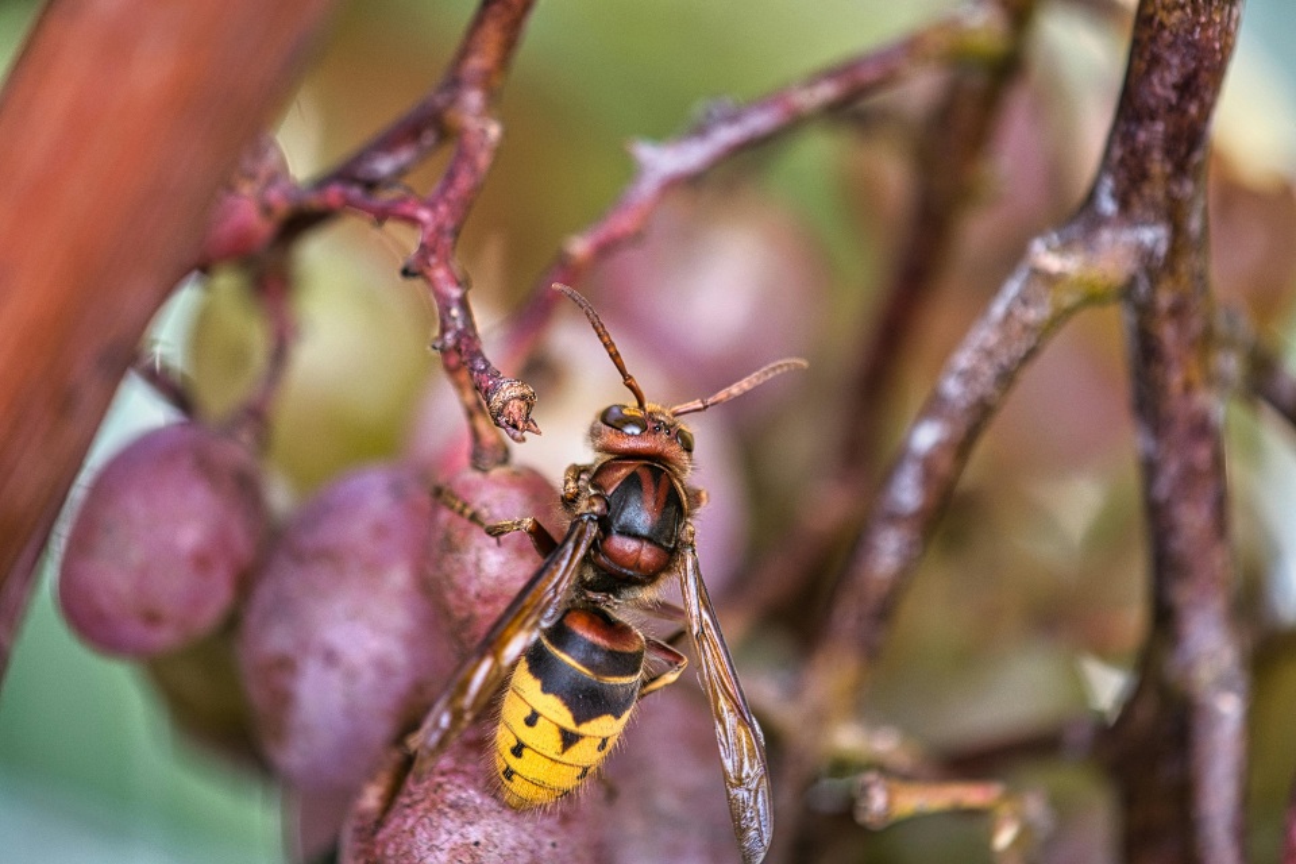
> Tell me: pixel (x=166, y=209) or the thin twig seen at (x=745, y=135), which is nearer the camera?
Pixel (x=166, y=209) is nearer.
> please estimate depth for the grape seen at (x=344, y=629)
About 12.6 cm from the camera.
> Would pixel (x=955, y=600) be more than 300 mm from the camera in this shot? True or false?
False.
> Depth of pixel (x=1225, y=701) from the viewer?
About 12.7 cm.
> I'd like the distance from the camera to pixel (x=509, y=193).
Looks like 16.5 cm.
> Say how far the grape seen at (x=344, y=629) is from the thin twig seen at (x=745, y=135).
About 4.4 cm apart.
